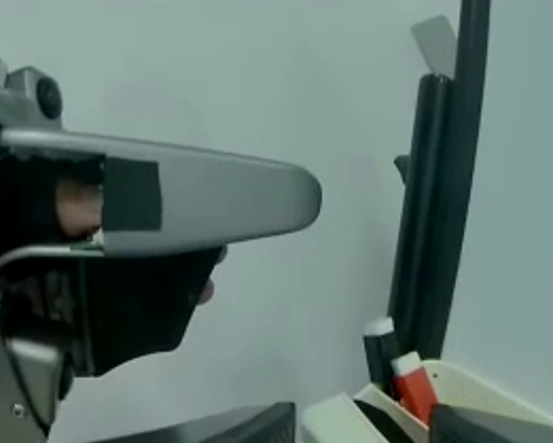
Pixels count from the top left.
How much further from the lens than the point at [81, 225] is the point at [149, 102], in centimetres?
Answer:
58.9 centimeters
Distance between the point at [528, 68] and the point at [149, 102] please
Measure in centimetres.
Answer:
70.7 centimeters
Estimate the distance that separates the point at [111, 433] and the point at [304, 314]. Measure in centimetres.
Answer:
58.3 centimeters
